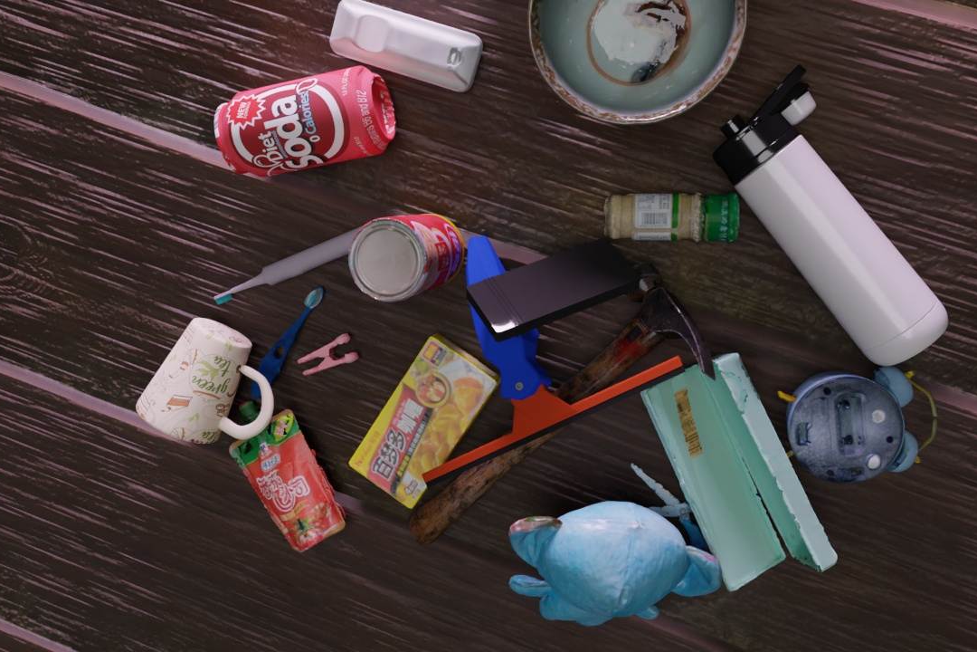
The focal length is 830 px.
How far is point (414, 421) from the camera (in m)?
0.759
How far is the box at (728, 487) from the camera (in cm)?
68.9
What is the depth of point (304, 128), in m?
0.684
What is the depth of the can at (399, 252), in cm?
69.7
